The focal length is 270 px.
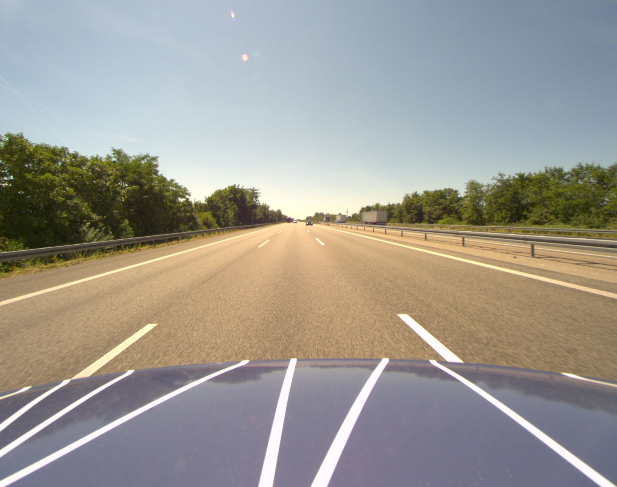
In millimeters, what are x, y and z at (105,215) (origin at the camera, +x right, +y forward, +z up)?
(-14276, 17999, 1973)

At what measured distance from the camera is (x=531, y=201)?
36.8m

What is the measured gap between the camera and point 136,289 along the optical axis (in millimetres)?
6829

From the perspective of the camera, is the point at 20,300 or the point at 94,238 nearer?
the point at 20,300

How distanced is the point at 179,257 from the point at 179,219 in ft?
64.7

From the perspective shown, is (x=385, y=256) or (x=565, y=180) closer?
(x=385, y=256)

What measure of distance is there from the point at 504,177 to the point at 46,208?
52.2 m

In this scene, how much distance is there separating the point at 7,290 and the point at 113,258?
6.18 metres

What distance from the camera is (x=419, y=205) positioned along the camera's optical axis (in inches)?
2640

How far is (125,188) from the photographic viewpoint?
23.1m

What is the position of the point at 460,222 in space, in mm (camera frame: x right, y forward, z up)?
(28139, 52381, 4113)

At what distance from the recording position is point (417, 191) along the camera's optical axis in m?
70.3

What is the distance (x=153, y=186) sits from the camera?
2239 cm

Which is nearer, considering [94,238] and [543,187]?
[94,238]

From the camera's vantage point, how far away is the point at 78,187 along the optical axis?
55.9ft

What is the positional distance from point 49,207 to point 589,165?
53560 millimetres

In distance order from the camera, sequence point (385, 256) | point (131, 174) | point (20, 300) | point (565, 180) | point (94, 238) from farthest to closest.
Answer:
point (565, 180) > point (131, 174) > point (94, 238) > point (385, 256) > point (20, 300)

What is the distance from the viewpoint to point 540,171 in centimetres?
3677

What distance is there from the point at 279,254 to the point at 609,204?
34868 millimetres

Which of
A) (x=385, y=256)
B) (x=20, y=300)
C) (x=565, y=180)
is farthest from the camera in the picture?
(x=565, y=180)

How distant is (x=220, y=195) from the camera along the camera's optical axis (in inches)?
2072

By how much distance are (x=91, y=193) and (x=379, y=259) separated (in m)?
21.9

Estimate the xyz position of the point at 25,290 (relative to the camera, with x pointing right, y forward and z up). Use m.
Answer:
(-7.59, 6.92, -1.25)
